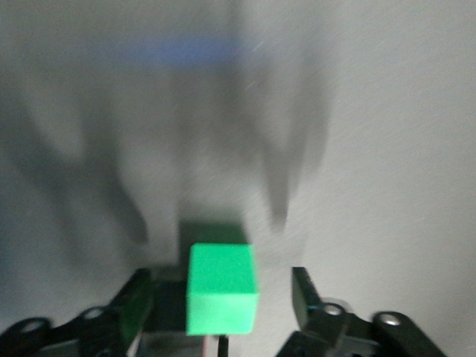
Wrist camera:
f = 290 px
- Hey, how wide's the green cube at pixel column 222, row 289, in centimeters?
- 3.3 cm
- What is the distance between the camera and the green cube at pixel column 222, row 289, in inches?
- 5.3 in
